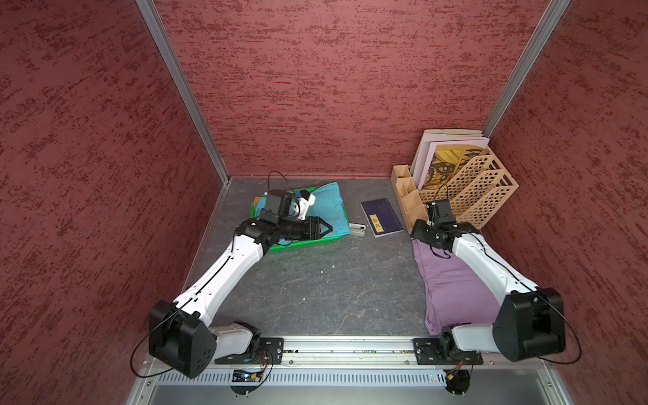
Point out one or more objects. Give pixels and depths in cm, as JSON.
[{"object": "pale pink folder", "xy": [431, 139], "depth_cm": 100.0}, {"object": "yellow patterned magazine", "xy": [447, 161], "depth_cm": 99.6}]
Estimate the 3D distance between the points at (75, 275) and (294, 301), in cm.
56.9
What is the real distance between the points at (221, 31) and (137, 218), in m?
0.626
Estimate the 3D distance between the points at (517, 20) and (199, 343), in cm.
117.0
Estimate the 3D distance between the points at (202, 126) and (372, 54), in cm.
72.4
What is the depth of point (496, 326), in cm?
46.8
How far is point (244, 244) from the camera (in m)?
0.523
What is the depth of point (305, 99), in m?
0.943
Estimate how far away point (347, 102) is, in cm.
94.7
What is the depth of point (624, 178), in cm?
56.3
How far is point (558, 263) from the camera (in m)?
0.726
